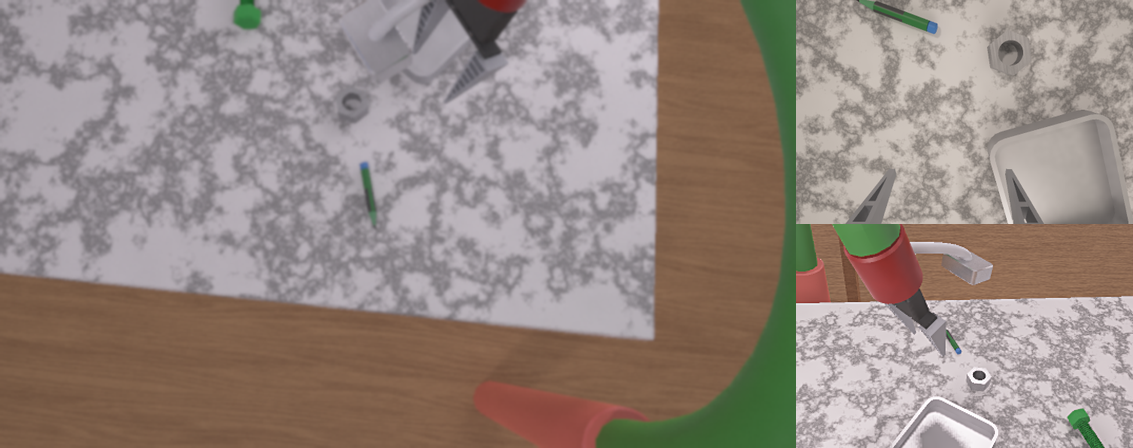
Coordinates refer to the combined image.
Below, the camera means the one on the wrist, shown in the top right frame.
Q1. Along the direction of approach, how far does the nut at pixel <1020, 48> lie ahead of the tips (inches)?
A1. 4.6in.

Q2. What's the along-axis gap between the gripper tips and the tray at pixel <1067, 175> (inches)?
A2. 2.9in.

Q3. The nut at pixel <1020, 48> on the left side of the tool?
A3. Nope.

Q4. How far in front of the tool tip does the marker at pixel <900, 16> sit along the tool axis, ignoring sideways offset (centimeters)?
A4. 12.9cm.

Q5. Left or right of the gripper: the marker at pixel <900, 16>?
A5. Left.

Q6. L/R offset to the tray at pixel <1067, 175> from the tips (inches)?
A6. Right 4.9in.

